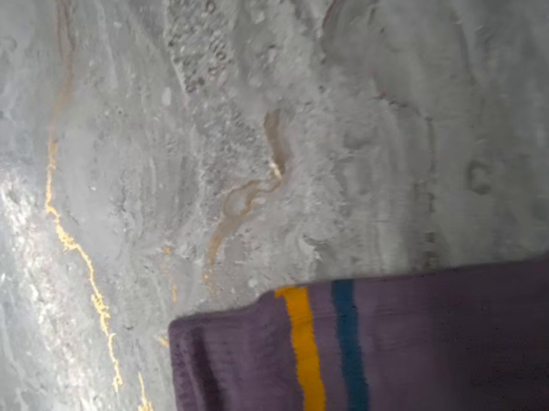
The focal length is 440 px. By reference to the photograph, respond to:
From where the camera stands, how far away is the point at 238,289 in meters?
0.179

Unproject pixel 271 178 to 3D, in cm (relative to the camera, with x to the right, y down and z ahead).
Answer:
(-0.2, -1.0, 18.8)

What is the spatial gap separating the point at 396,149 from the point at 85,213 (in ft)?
0.440

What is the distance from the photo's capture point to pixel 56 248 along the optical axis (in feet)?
0.569

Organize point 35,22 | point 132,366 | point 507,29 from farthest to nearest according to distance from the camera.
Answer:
point 507,29, point 35,22, point 132,366

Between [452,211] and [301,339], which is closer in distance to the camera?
[301,339]

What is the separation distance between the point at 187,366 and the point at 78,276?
0.056 m

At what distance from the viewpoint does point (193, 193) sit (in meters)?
0.183

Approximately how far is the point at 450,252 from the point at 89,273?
152 mm

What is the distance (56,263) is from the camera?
0.172 m

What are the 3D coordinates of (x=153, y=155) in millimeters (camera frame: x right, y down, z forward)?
(-51, -19, 184)

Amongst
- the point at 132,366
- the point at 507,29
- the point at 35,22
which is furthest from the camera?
the point at 507,29

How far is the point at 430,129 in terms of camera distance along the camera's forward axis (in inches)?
7.88

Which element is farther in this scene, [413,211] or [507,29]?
[507,29]

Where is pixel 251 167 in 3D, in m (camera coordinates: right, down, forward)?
(-0.010, -0.014, 0.188)

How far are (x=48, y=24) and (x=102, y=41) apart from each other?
0.023 m

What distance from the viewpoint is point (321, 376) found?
0.172 metres

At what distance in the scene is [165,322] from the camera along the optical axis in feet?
0.567

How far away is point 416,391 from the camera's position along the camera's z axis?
6.91 inches

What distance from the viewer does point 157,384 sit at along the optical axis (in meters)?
0.168

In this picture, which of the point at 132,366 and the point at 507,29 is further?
the point at 507,29

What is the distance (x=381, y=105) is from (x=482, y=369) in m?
0.116

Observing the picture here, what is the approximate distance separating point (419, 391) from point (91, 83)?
0.182m
